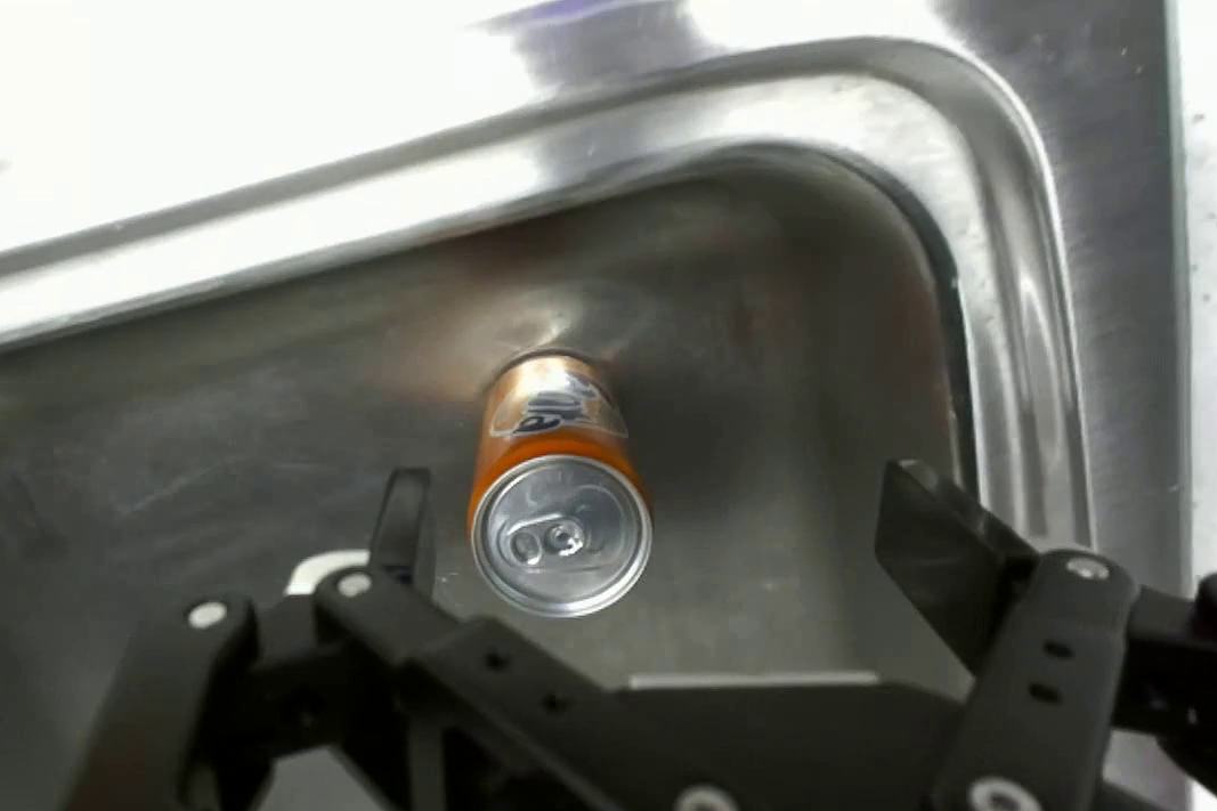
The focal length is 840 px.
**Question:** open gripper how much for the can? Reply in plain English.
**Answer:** I'd put it at 0.048 m.

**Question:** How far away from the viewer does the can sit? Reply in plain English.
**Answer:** Roughly 0.239 m.

